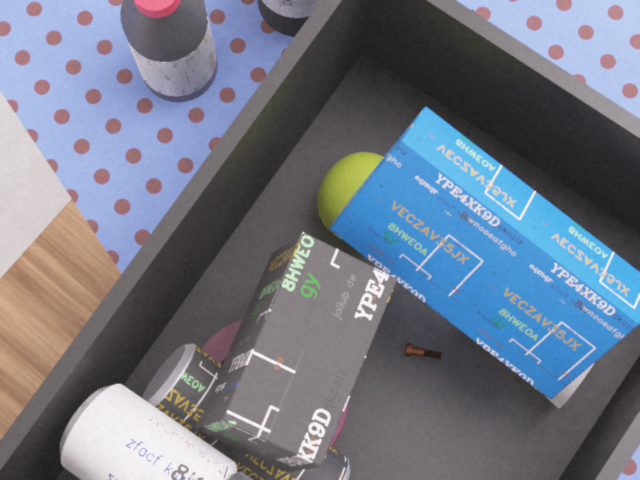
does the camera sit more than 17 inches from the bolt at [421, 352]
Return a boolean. True
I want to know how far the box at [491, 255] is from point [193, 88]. Around 10.8 inches.
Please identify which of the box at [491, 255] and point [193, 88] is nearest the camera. The box at [491, 255].
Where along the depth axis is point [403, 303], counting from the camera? Around 40.2 inches.
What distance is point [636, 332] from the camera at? Around 40.0 inches.
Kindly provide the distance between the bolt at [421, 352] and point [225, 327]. Around 5.3 inches.
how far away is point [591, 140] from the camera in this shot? Around 36.4 inches.
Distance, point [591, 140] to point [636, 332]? Around 6.4 inches.
